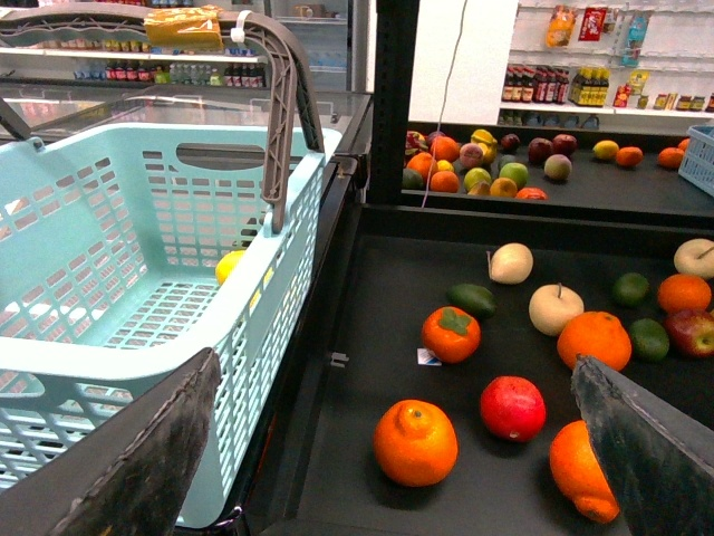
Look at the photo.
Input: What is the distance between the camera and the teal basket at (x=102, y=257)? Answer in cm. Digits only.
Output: 47.1
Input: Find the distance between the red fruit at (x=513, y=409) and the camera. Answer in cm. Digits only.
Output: 52.7
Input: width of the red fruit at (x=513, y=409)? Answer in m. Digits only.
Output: 0.077
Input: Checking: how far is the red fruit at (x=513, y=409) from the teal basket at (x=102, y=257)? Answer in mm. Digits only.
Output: 495
